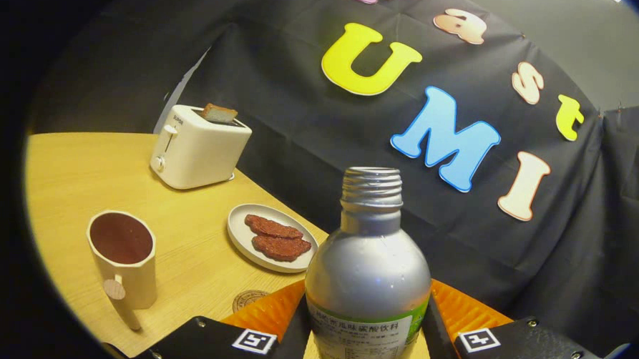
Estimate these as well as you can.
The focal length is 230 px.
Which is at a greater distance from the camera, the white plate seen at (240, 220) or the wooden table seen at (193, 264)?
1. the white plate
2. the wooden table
1.
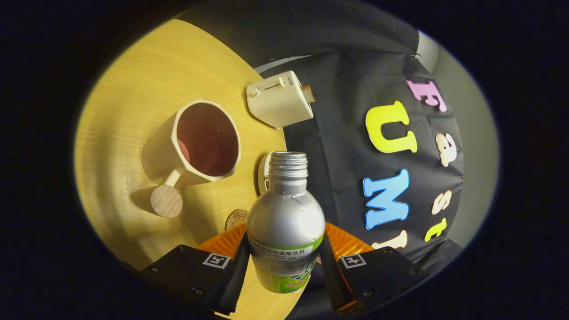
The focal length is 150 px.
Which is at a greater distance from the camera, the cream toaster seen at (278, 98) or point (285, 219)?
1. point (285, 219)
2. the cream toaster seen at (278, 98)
2.
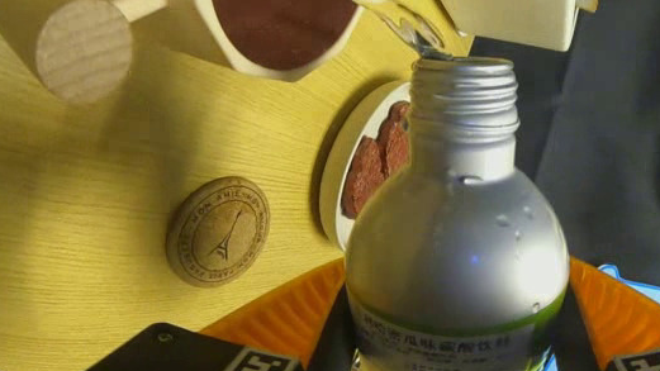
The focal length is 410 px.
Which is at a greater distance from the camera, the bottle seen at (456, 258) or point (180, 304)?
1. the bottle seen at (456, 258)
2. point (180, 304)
2.
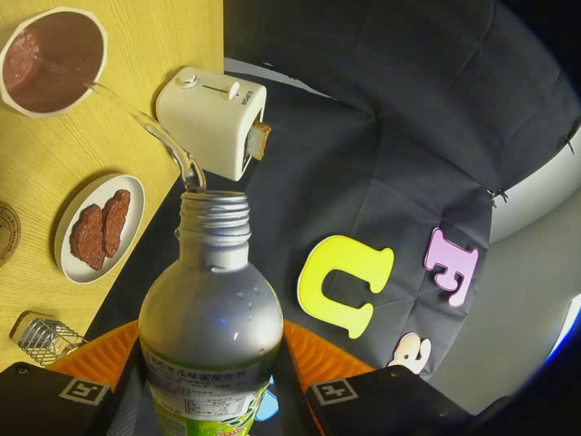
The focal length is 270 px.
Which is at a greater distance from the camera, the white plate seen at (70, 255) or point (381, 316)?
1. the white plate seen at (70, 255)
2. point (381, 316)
2.
